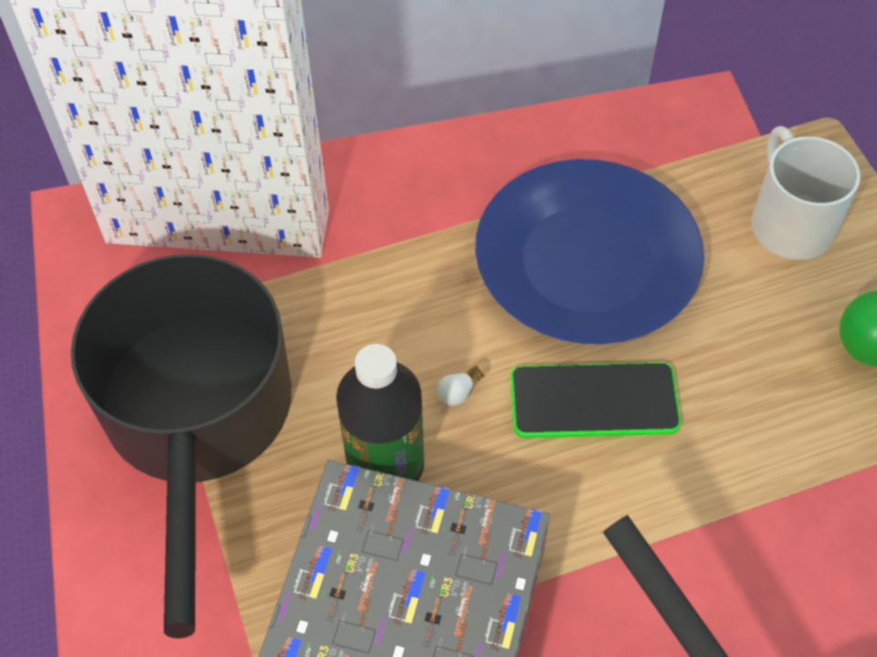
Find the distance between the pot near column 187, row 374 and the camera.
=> approximately 1096 millimetres
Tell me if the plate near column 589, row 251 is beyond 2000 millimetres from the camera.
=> no
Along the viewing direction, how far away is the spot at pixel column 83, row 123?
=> approximately 1033 millimetres
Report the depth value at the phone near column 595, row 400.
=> approximately 1074 millimetres
